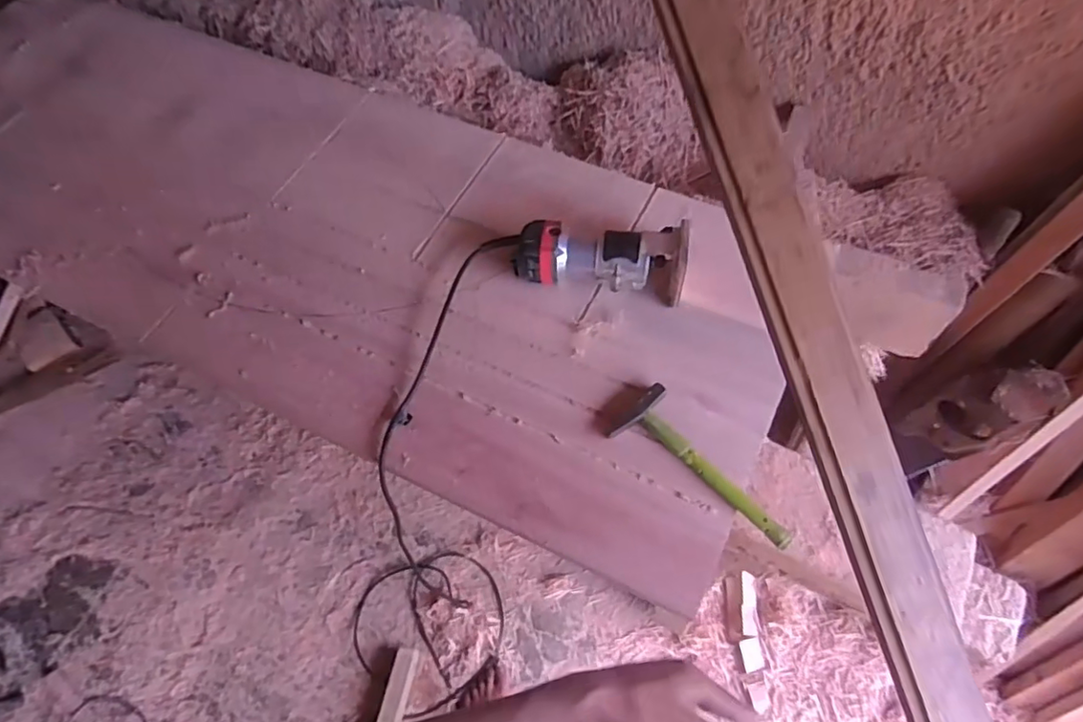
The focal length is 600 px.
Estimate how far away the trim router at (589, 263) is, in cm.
80.2
